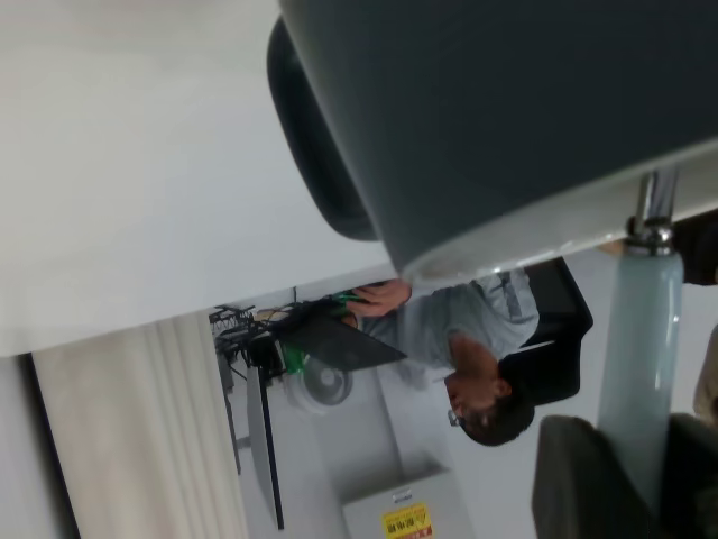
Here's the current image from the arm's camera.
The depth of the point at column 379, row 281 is 62.0 in.
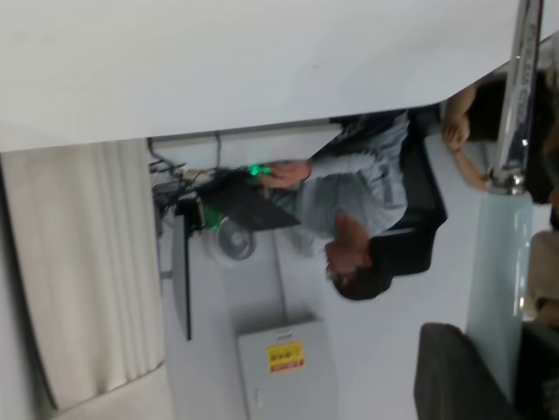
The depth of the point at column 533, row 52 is 4.4 in.
